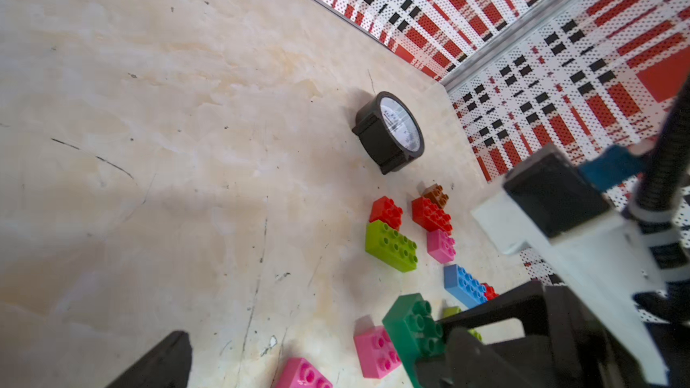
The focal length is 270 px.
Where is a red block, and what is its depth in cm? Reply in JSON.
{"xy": [386, 212], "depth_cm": 31.4}
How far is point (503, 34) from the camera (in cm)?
68.6
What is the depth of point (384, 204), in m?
0.324
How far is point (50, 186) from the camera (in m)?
0.157
